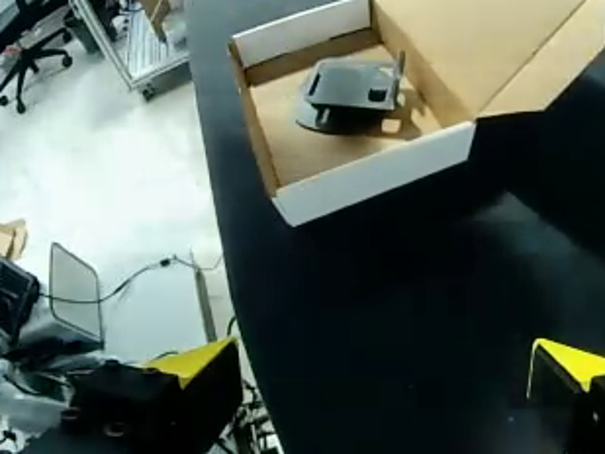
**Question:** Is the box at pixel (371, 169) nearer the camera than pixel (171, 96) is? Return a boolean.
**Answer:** True

